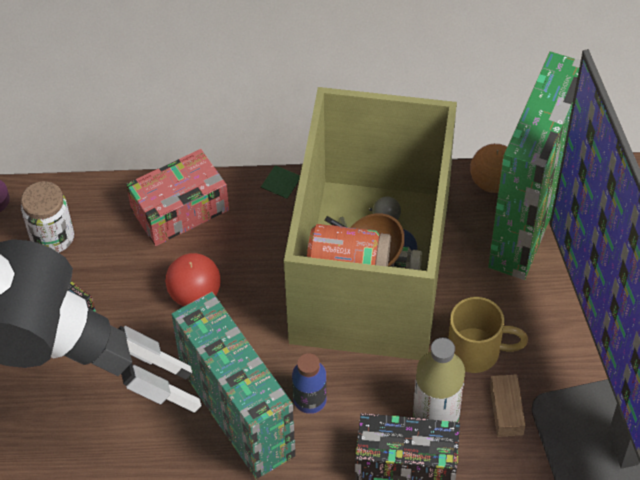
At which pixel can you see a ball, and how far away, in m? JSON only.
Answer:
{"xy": [387, 207], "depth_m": 2.365}

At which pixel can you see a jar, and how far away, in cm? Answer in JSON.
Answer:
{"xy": [349, 245], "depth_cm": 212.9}

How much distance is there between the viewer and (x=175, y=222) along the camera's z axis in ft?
7.794

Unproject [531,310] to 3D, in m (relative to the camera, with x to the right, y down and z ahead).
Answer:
(0.308, 0.103, 2.324)

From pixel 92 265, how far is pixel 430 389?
1.906 ft

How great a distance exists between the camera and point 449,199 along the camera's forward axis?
7.992ft

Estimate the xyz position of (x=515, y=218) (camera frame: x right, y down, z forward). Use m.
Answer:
(0.274, -0.030, 2.238)

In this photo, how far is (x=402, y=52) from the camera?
137.20 inches

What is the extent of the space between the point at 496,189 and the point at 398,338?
0.314 meters

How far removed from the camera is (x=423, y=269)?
2.362 metres

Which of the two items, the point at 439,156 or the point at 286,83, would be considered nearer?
the point at 439,156

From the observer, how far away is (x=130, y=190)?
237.1 cm

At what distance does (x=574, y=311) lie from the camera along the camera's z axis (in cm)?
232.2

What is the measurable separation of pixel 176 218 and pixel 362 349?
345mm

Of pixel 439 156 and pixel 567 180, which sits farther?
pixel 439 156

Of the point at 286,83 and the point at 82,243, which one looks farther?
the point at 286,83

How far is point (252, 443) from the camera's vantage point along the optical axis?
82.22 inches

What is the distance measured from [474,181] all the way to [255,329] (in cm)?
41.1

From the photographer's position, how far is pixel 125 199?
8.018 ft
